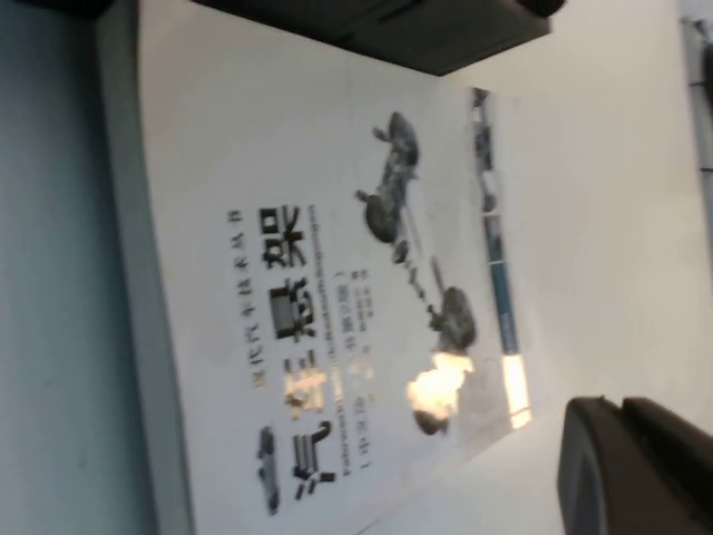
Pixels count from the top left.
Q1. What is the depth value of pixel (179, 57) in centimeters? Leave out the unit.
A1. 23.5

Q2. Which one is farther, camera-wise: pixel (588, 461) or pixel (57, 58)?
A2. pixel (57, 58)

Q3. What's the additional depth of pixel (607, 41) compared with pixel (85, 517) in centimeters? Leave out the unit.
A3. 50.4

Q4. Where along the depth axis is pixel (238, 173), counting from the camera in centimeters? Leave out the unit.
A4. 24.8

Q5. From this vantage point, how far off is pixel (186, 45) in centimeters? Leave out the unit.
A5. 23.7

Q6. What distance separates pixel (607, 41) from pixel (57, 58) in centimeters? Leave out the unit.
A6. 63.1

